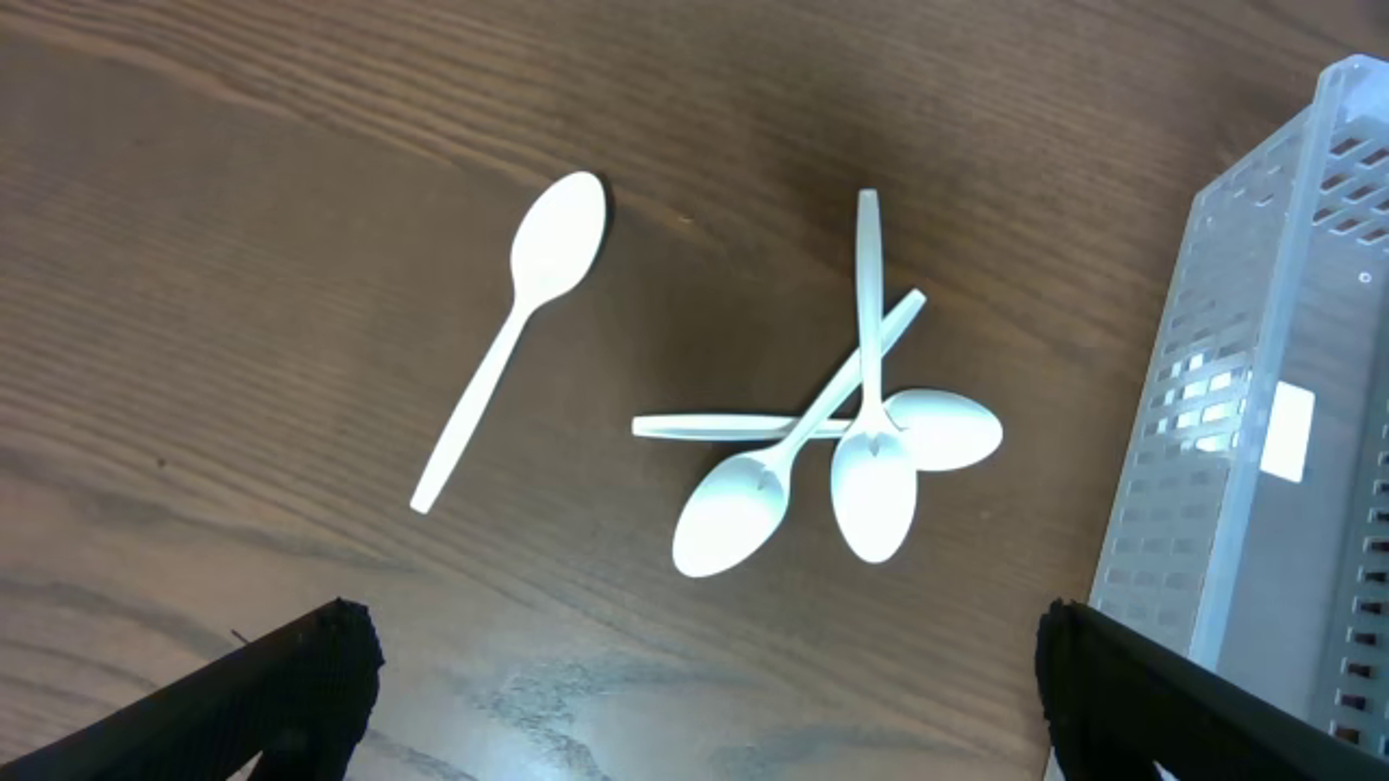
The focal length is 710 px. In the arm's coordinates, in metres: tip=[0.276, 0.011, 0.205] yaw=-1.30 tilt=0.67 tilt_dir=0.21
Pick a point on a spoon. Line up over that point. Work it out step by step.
Spoon: at (556, 239)
Going straight down, the gripper lands at: (669, 574)
Error right in the image ~ -0.055 m
Error up in the image ~ 0.148 m
Image right, in the arm's axes = (cos(yaw), sin(yaw)) = (cos(-1.30), sin(-1.30)) = (0.267, -0.964)
Image up, in the arm's axes = (-sin(yaw), cos(yaw)) = (0.964, 0.267)
Move = error right * image right + error up * image up = -0.055 * (0.267, -0.964) + 0.148 * (0.964, 0.267) = (0.128, 0.093) m
Goal = tip + move = (0.276, 0.011) + (0.128, 0.093) = (0.404, 0.104) m
Distance to move = sqrt(0.128**2 + 0.093**2) = 0.158 m
Lined up already (within 0.02 m)? 0.158 >= 0.02, so no
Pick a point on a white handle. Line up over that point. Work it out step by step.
White handle: at (461, 426)
Going straight down, the gripper lands at: (669, 574)
Error right in the image ~ -0.095 m
Error up in the image ~ 0.063 m
Image right, in the arm's axes = (cos(yaw), sin(yaw)) = (cos(-1.30), sin(-1.30)) = (0.267, -0.964)
Image up, in the arm's axes = (-sin(yaw), cos(yaw)) = (0.964, 0.267)
Move = error right * image right + error up * image up = -0.095 * (0.267, -0.964) + 0.063 * (0.964, 0.267) = (0.035, 0.108) m
Goal = tip + move = (0.276, 0.011) + (0.035, 0.108) = (0.311, 0.119) m
Distance to move = sqrt(0.035**2 + 0.108**2) = 0.114 m
Lined up already (within 0.02 m)? 0.114 >= 0.02, so no
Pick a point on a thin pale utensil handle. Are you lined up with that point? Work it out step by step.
Thin pale utensil handle: at (903, 313)
Going straight down, the gripper lands at: (669, 574)
Error right in the image ~ 0.107 m
Error up in the image ~ 0.120 m
Image right, in the arm's axes = (cos(yaw), sin(yaw)) = (cos(-1.30), sin(-1.30)) = (0.267, -0.964)
Image up, in the arm's axes = (-sin(yaw), cos(yaw)) = (0.964, 0.267)
Move = error right * image right + error up * image up = 0.107 * (0.267, -0.964) + 0.120 * (0.964, 0.267) = (0.144, -0.071) m
Goal = tip + move = (0.276, 0.011) + (0.144, -0.071) = (0.420, -0.060) m
Distance to move = sqrt(0.144**2 + (-0.071)**2) = 0.161 m
Lined up (within 0.02 m)? 0.161 >= 0.02, so no
